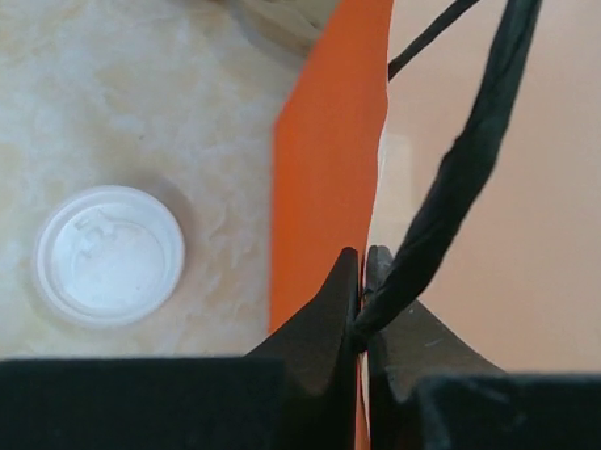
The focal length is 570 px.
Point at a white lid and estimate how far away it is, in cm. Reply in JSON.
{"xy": [110, 245], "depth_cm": 38.1}
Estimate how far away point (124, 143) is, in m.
0.422
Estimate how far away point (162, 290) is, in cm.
37.8
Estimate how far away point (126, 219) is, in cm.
38.6
